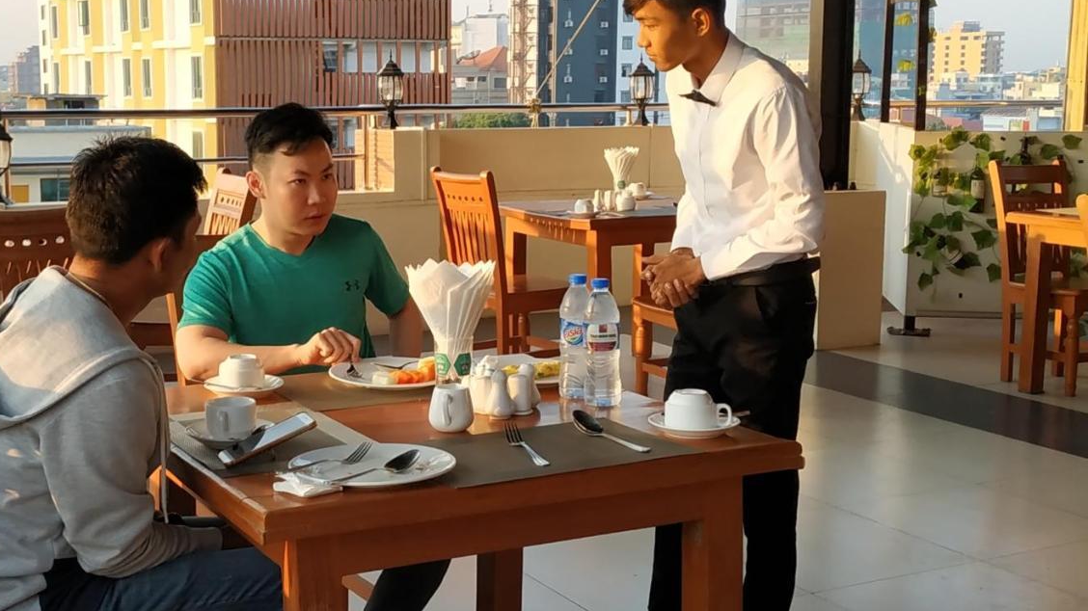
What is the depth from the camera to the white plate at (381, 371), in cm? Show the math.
Edge pixels: (327, 372), (435, 372)
Physical size across the line of sight ≈ 19.2 cm
Size in pixels = 435 - 327 = 108 px
Focal length ≈ 1300 px
Depth = focal length × physical size / size in pixels = 1300 × 19.2 / 108 = 231.1 cm
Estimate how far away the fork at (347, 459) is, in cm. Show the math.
Edge pixels: (287, 469), (370, 450)
Physical size across the line of sight ≈ 11.3 cm
Size in pixels = √((370 - 287)² + (469 - 450)²) = 85 px
Depth = focal length × physical size / size in pixels = 1300 × 11.3 / 85 = 172.8 cm
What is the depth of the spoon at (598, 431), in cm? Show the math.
Edge pixels: (573, 410), (648, 453)
Physical size across the line of sight ≈ 12.7 cm
Size in pixels = √((648 - 573)² + (453 - 410)²) = 86 px
Depth = focal length × physical size / size in pixels = 1300 × 12.7 / 86 = 192.0 cm
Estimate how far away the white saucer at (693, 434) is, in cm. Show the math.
Edge pixels: (647, 421), (738, 426)
Physical size across the line of sight ≈ 13.2 cm
Size in pixels = √((738 - 647)² + (426 - 421)²) = 91 px
Depth = focal length × physical size / size in pixels = 1300 × 13.2 / 91 = 188.6 cm
